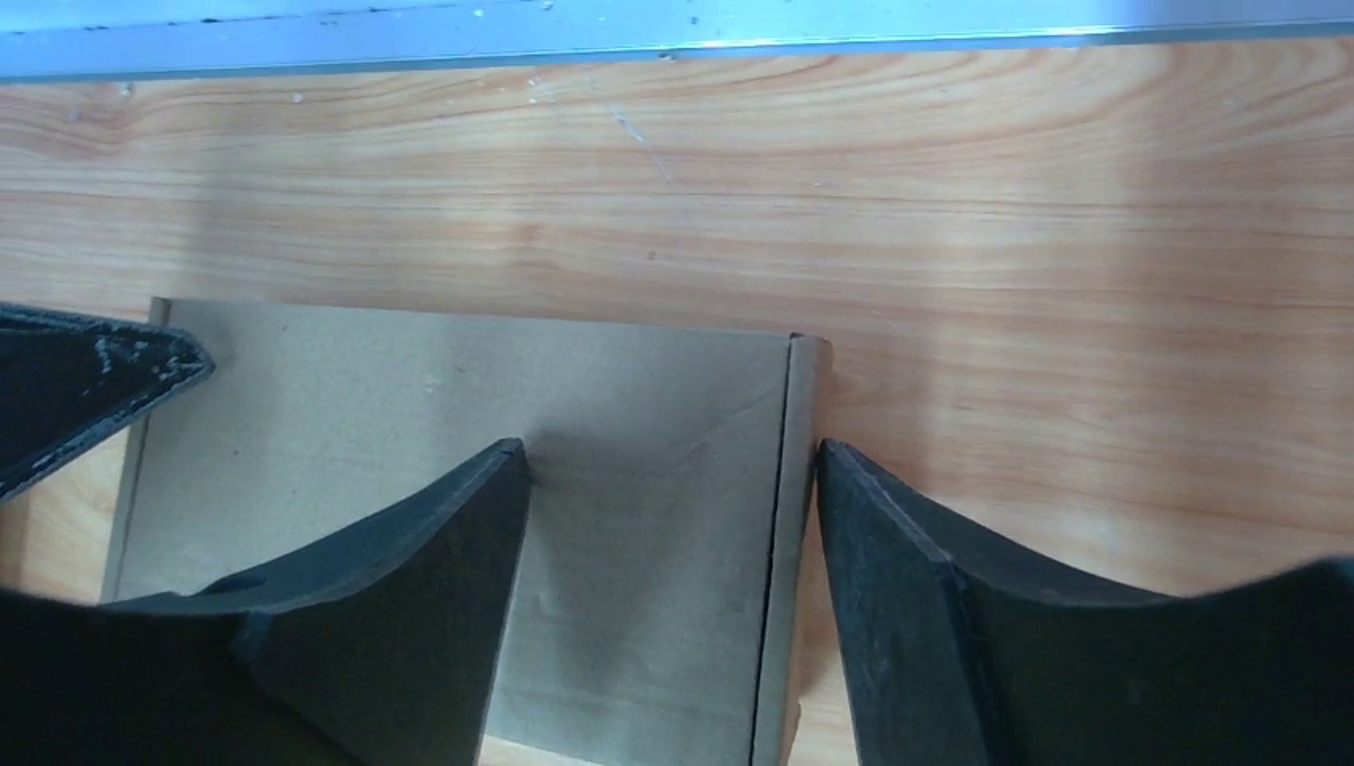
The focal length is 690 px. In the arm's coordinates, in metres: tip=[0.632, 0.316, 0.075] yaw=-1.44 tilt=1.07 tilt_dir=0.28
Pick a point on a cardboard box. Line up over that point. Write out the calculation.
Cardboard box: at (355, 398)
Where the gripper would land: (642, 461)
Error right in the image ≈ -0.068 m
Error up in the image ≈ 0.015 m
Image right, in the arm's axes = (cos(yaw), sin(yaw)) = (cos(-1.44), sin(-1.44)) = (0.130, -0.991)
Image up, in the arm's axes = (-sin(yaw), cos(yaw)) = (0.991, 0.130)
Move = error right × image right + error up × image up = -0.068 × (0.130, -0.991) + 0.015 × (0.991, 0.130) = (0.006, 0.069) m
Goal = tip + move = (0.632, 0.316) + (0.006, 0.069) = (0.638, 0.385) m
Length of the move = √(0.006² + 0.069²) = 0.069 m
Already lined up (within 0.02 m)? 0.069 ≥ 0.02, so no
